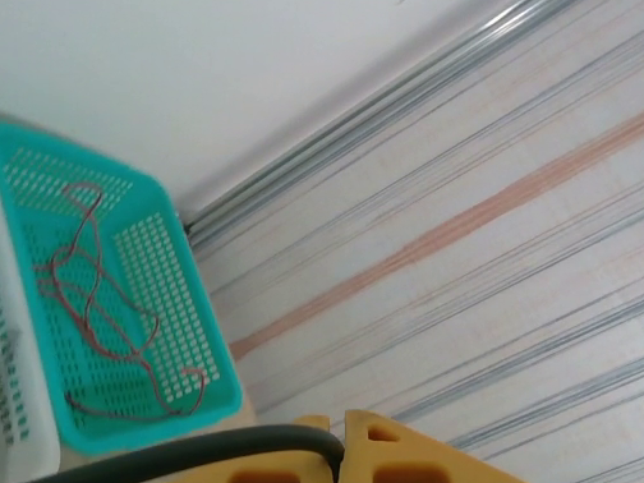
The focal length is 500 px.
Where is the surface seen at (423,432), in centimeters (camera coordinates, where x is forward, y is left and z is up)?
(77.2, -16.0, -30.1)

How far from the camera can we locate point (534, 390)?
72.0 centimetres

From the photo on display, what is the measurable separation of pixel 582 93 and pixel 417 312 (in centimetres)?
41.8

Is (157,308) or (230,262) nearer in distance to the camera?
(157,308)

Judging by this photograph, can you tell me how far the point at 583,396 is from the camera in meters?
0.695

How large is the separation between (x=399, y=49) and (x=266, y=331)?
21.38 inches

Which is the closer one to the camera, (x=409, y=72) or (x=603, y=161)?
(x=603, y=161)

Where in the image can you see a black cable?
[118, 481]

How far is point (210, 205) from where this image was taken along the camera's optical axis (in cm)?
96.4

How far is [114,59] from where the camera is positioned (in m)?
0.617

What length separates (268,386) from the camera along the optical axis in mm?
886

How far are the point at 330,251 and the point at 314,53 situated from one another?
324 millimetres

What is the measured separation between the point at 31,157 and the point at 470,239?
61.1cm

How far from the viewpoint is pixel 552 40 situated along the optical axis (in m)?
0.774

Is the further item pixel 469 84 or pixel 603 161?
pixel 469 84

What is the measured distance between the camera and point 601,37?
747mm

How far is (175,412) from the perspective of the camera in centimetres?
62.7

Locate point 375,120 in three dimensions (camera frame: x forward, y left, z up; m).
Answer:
(0.871, -0.093, 0.210)
